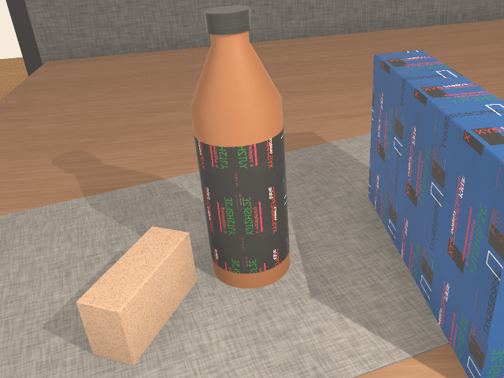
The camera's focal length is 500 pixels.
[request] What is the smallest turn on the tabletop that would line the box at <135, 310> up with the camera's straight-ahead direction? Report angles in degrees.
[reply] 24
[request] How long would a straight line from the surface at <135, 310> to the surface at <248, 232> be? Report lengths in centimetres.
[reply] 9.8
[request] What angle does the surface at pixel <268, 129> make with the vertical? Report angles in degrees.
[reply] 0
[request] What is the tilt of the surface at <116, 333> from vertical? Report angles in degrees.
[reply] 0
